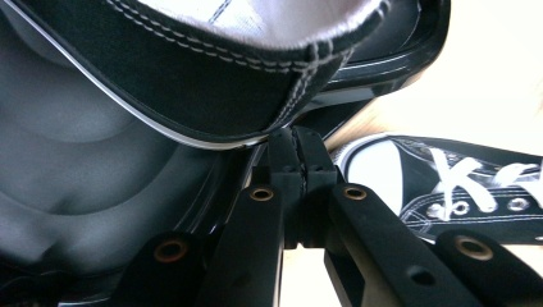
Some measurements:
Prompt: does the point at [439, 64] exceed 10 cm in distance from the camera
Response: yes

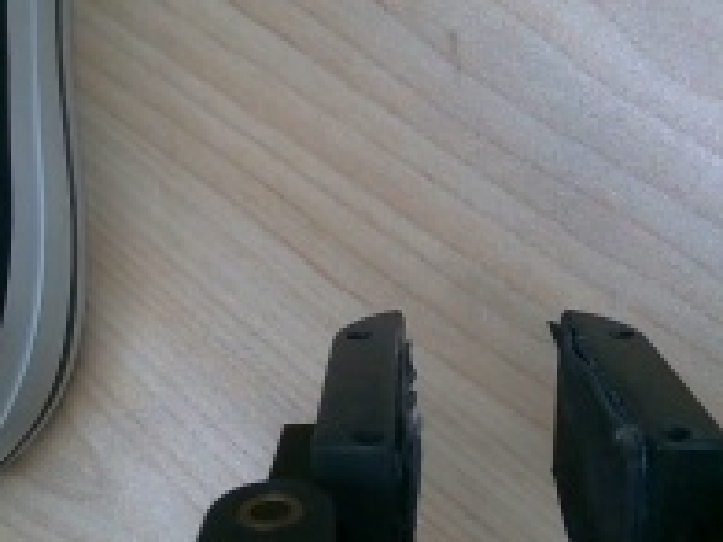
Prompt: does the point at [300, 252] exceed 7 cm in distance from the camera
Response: yes

